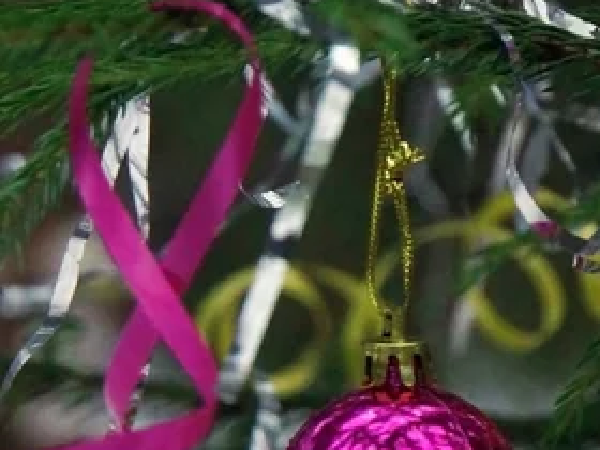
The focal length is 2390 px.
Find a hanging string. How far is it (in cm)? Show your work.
Pixel: (397, 196)
Edge pixels: (391, 339), (393, 69)
Apparent size = √((393 − 391)² + (339 − 69)²) = 270 px
True size ≈ 6.6 cm
Depth = focal length × true size / apparent size = 2390 × 6.6 / 270 = 58.4 cm
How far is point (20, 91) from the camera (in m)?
0.53
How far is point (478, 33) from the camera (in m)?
0.52
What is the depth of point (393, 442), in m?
0.56
